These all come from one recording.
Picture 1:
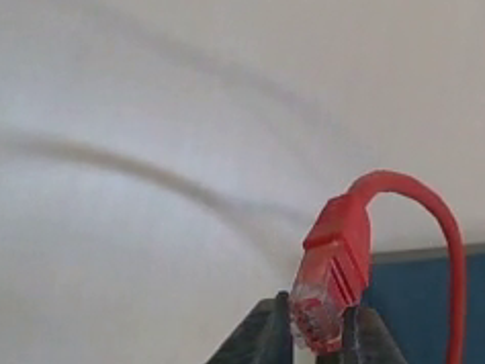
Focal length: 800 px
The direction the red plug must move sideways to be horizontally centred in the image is left.
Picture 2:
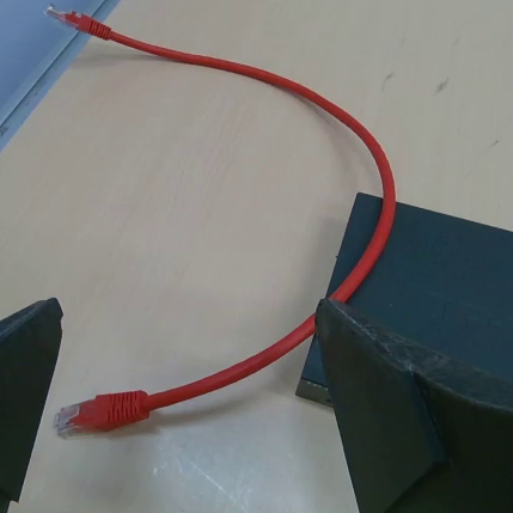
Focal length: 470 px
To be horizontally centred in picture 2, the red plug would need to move right.
